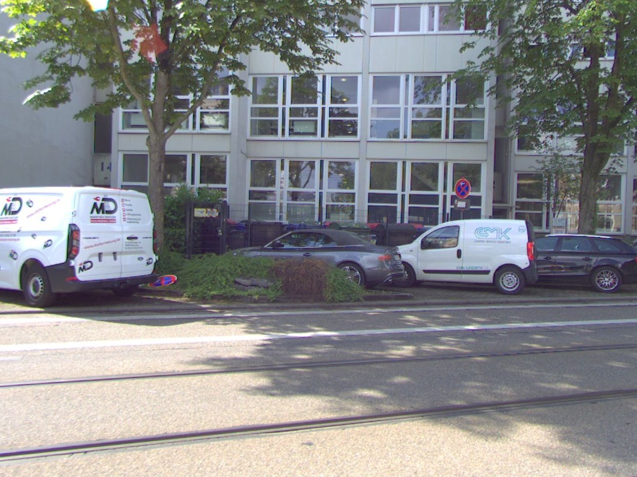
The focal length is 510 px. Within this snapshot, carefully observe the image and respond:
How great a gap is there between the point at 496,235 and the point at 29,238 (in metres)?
9.70

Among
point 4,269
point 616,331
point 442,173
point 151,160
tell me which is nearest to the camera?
point 616,331

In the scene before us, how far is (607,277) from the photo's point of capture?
13298 mm

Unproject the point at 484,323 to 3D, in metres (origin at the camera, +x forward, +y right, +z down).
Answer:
(7.73, 2.45, 1.21)

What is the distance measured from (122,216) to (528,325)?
22.1 feet

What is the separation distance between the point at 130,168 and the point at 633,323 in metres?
21.3

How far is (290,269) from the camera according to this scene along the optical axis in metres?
10.4

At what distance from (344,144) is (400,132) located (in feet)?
8.22

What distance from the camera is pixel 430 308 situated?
917cm

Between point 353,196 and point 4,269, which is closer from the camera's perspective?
point 4,269

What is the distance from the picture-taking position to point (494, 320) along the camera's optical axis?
26.9 ft

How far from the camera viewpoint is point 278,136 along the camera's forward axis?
23153 mm

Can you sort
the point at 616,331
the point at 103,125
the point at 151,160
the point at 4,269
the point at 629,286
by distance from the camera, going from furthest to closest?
the point at 103,125
the point at 629,286
the point at 151,160
the point at 4,269
the point at 616,331

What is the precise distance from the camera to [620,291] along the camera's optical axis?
488 inches

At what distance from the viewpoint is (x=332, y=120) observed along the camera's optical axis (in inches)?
913

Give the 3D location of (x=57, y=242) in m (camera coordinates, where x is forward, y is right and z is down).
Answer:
(7.68, -4.06, 0.07)

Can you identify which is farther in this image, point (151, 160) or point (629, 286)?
point (629, 286)

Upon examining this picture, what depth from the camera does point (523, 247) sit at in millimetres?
11904

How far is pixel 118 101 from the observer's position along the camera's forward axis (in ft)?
42.0

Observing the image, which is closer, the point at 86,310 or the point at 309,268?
the point at 86,310

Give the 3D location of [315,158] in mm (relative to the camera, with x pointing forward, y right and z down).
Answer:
(23097, -136, -3524)

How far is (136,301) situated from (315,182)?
15341 mm

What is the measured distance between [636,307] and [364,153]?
46.8ft
